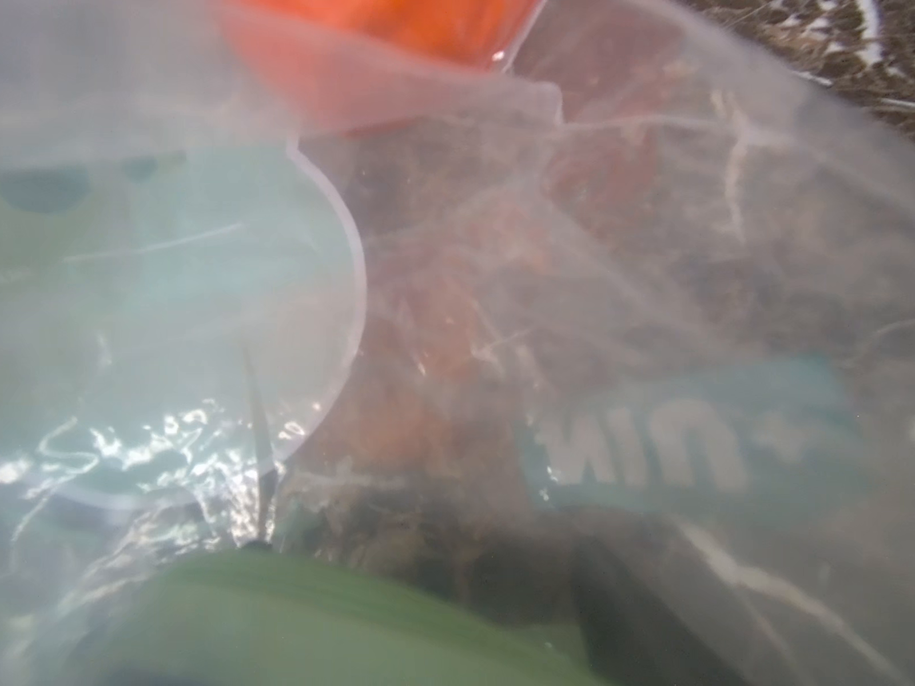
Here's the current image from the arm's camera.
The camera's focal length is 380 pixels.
**Question:** Q: fingertip offset to the bag at 468,298 in gripper frame? [centimetres] Count right and up and forward as positive.
**Answer:** [1.6, 3.7, 7.3]

